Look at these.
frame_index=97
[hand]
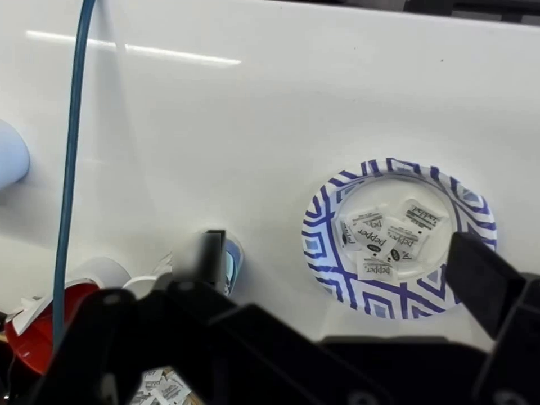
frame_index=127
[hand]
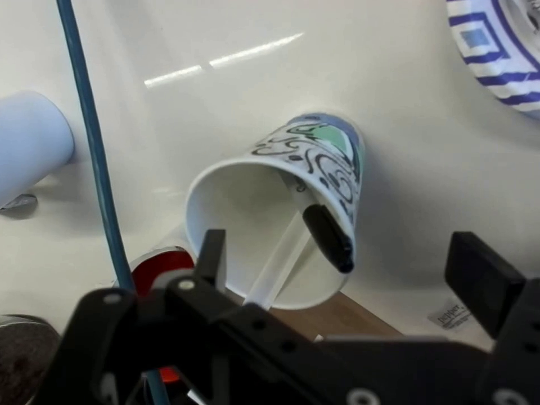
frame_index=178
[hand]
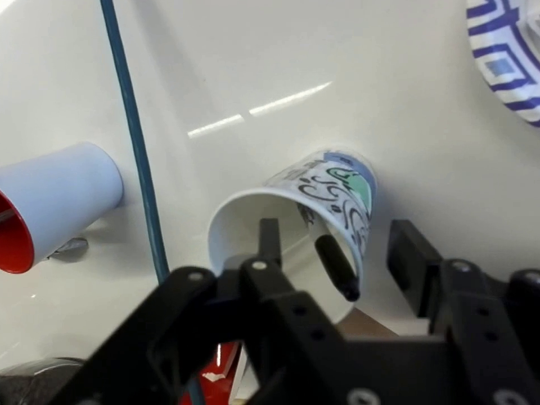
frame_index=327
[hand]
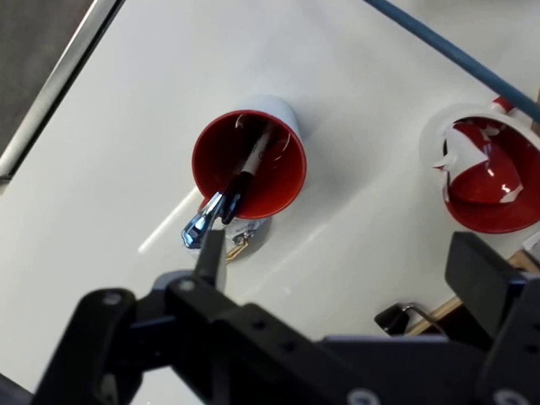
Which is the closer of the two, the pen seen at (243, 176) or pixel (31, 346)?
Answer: pen seen at (243, 176)
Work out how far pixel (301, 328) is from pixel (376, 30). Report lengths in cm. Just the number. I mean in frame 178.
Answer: 22.1
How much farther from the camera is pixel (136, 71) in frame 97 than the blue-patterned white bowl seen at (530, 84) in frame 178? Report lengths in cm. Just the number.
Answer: 15.9
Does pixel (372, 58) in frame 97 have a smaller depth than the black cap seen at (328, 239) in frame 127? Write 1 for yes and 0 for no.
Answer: 0
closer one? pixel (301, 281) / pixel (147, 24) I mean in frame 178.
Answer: pixel (301, 281)
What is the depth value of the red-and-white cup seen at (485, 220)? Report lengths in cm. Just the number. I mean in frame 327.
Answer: 33.5
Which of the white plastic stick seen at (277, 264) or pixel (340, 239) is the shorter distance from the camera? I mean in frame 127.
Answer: pixel (340, 239)
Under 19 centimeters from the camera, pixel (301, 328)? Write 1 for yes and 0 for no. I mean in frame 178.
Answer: 1
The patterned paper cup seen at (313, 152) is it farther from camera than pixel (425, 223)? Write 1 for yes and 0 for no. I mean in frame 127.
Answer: 0
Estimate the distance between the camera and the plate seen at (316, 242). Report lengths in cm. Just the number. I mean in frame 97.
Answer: 36.4
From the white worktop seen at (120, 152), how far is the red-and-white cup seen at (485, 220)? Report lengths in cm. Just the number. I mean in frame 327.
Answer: 35.9
